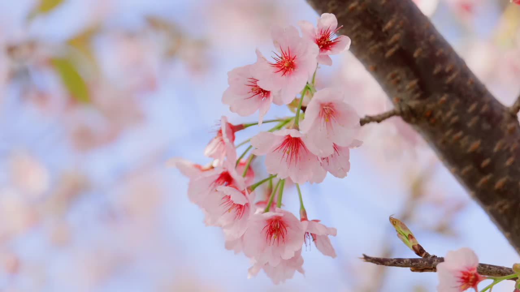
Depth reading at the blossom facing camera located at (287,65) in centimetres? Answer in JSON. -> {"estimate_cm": 25.0}
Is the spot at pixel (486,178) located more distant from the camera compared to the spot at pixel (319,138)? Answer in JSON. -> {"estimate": true}
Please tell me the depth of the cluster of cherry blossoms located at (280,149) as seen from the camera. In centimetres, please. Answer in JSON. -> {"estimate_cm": 26.2}
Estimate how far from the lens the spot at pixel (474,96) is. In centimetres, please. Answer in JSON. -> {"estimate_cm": 28.9}
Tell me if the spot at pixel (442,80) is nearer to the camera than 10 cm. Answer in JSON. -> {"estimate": false}
